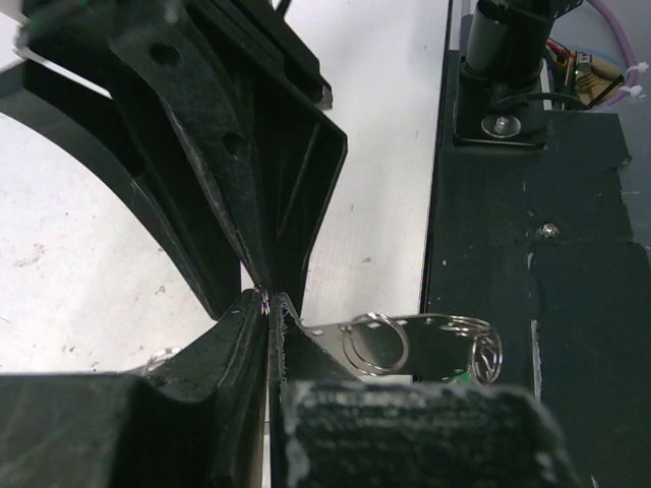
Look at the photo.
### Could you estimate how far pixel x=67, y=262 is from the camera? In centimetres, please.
32.7 cm.

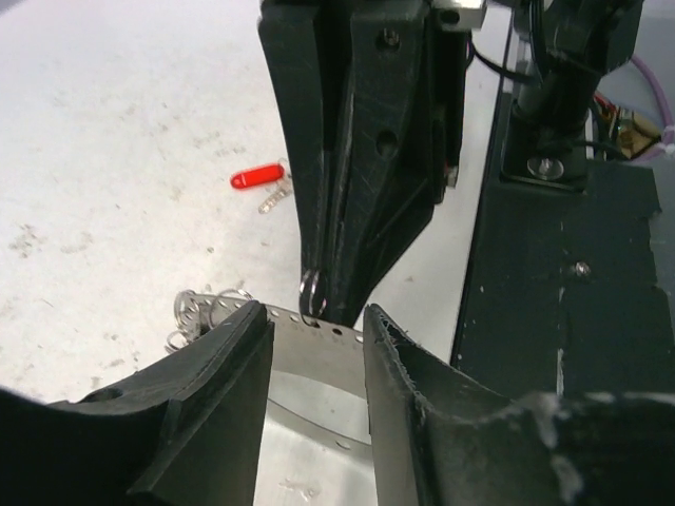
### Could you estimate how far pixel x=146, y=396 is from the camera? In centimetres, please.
7.0 cm.

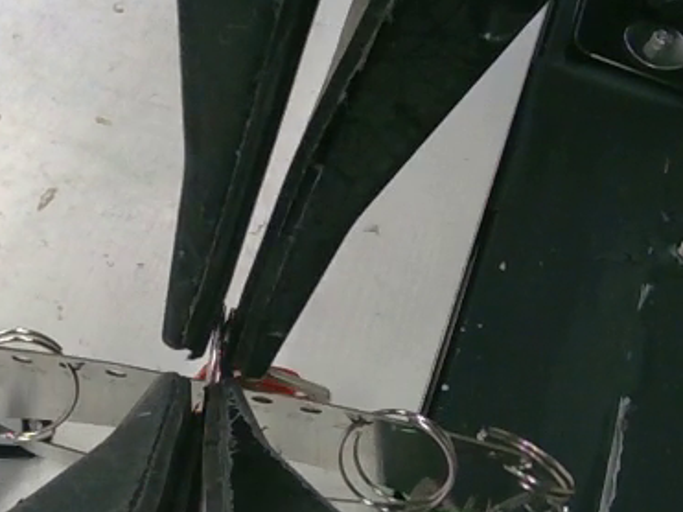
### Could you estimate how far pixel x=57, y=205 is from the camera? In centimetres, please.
29.1 cm.

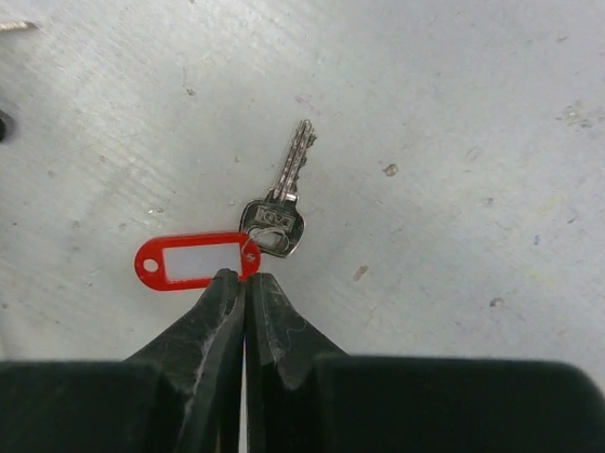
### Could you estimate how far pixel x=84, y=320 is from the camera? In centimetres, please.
18.3 cm.

